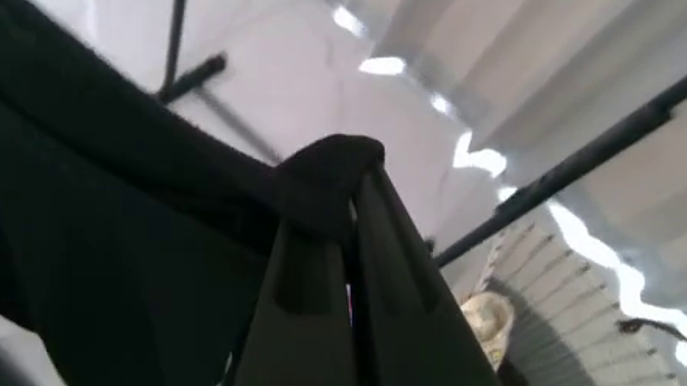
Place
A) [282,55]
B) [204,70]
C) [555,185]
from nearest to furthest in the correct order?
[555,185], [204,70], [282,55]

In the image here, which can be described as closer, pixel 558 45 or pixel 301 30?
pixel 558 45

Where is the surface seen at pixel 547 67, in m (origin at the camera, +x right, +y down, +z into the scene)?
(0.504, -0.314, 1.300)

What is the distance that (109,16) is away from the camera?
4.160 feet

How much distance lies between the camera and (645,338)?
80.2 centimetres

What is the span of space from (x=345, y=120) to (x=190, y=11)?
1.770ft

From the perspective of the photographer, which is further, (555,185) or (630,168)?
(630,168)

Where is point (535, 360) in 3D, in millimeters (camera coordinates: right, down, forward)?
(354, 312, 993)

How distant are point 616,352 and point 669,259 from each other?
720mm

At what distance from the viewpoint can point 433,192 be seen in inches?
55.62

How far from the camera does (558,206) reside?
152.6cm

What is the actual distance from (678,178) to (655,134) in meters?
0.127

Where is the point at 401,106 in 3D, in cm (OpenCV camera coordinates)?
(16.6, -25.6, 151.4)

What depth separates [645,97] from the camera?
46.20 inches

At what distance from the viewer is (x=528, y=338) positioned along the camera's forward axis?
983mm

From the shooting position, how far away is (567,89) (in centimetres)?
128.2

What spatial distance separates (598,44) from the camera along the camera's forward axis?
3.891 ft

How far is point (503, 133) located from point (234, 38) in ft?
2.627

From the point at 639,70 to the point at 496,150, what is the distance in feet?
1.385

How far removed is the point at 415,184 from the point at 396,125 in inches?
7.53

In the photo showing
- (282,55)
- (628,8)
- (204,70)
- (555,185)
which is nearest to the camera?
(555,185)

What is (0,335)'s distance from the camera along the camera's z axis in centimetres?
65.4

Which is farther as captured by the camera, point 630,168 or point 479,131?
point 479,131
